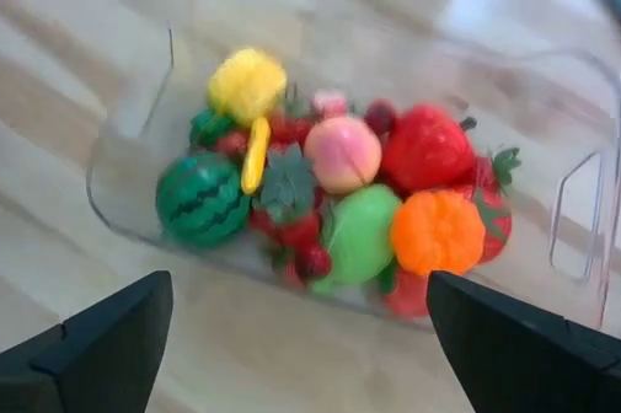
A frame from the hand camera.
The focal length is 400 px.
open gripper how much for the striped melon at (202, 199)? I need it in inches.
2.0
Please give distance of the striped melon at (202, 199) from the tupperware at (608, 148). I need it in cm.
32.6
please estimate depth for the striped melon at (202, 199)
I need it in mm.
240
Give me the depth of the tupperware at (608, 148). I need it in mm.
321
